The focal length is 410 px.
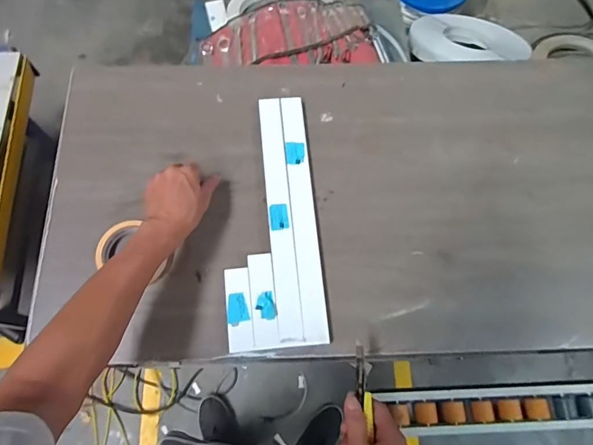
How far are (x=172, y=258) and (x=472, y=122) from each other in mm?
542

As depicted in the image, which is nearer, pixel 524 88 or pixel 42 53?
pixel 524 88

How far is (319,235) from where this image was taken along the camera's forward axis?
2.000 ft

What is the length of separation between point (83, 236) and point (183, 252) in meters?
0.16

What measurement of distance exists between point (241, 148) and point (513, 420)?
0.55 m

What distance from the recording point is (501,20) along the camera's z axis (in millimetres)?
2017

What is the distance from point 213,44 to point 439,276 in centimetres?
82.2

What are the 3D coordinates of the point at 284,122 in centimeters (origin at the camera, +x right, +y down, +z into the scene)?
(-2.0, -16.4, 66.7)

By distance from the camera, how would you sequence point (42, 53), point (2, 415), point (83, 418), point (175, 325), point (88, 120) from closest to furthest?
point (2, 415) → point (175, 325) → point (88, 120) → point (83, 418) → point (42, 53)

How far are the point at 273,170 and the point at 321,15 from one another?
1.999ft

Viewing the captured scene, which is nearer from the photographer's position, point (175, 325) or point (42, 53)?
point (175, 325)

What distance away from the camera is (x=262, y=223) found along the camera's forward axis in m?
0.62

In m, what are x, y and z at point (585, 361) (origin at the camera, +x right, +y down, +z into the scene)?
(0.991, 0.476, 1.439)

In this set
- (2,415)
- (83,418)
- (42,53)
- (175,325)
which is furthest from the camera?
(42,53)

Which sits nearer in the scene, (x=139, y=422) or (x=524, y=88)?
(x=524, y=88)

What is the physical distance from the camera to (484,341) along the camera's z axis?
0.58m

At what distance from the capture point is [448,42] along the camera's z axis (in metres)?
1.28

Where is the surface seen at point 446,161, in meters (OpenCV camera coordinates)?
(0.243, -0.099, 0.673)

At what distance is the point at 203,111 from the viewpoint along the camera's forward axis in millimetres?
687

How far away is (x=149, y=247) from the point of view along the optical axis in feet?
1.56

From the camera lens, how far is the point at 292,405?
1353mm

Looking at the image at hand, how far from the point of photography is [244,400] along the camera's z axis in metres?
1.37

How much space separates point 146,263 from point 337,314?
0.28 metres
